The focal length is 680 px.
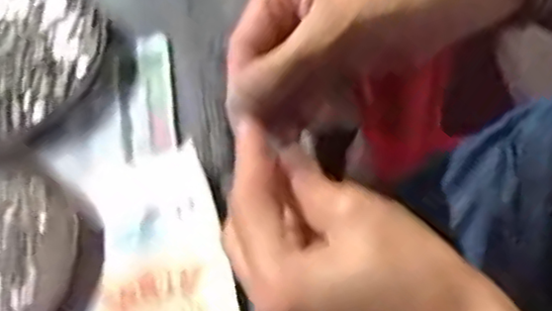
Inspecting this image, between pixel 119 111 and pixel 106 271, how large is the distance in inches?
3.55

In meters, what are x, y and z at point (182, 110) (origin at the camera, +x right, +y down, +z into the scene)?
(-0.049, -0.024, 0.378)

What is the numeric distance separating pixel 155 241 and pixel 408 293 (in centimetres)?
15.4

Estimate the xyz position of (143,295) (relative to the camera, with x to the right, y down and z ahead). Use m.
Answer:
(-0.062, 0.067, 0.329)

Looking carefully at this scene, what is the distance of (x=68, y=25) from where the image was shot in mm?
399

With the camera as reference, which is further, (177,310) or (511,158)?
(511,158)

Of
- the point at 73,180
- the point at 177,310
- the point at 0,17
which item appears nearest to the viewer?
the point at 177,310

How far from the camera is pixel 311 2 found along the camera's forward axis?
0.991ft

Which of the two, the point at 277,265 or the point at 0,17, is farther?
the point at 0,17

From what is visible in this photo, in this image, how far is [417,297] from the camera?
23.1 centimetres

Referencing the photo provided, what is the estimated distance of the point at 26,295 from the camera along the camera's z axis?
0.333 m

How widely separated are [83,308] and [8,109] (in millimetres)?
117

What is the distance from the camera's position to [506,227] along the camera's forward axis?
402mm

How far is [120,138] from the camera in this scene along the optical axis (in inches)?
14.68

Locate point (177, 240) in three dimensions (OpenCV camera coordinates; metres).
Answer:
(-0.048, 0.042, 0.340)

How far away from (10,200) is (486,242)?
26.6 cm

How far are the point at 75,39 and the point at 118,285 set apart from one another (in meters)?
0.145

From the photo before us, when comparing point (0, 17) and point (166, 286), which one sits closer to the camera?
point (166, 286)

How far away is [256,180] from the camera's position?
271mm

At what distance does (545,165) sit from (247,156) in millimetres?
218

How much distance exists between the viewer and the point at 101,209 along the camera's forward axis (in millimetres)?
353

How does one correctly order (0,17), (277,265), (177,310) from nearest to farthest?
(277,265) → (177,310) → (0,17)

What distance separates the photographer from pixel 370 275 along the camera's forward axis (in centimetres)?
23.4
